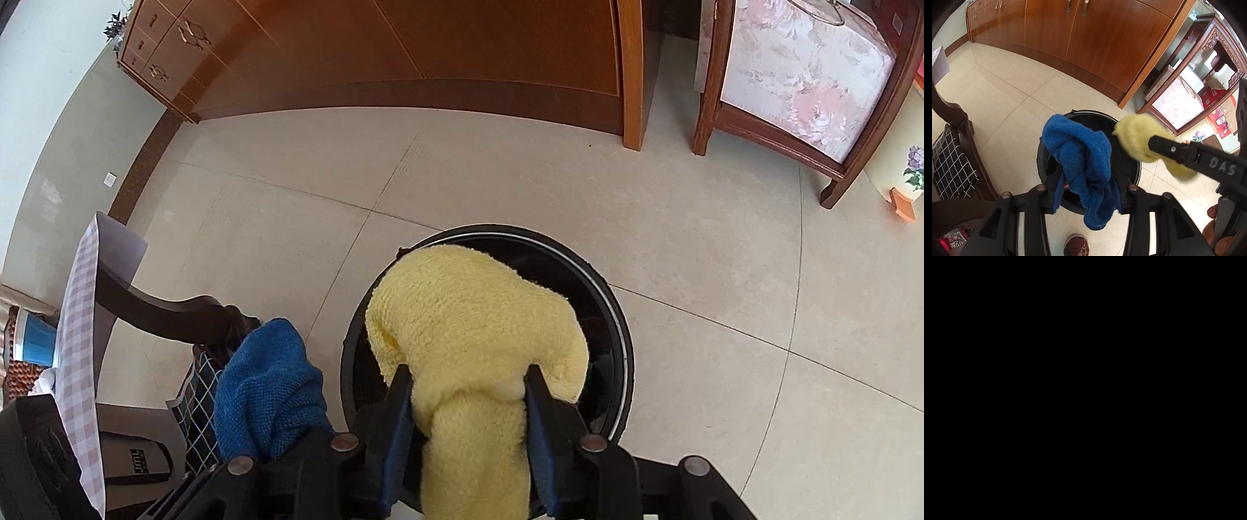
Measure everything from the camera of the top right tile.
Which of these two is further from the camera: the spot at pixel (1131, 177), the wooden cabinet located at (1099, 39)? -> wooden cabinet located at (1099, 39)
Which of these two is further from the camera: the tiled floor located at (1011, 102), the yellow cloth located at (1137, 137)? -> tiled floor
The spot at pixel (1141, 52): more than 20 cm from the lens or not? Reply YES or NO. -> YES
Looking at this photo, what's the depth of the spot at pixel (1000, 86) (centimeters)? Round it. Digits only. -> 55
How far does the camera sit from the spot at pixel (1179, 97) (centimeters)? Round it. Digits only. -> 46
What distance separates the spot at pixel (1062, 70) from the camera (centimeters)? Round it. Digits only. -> 68
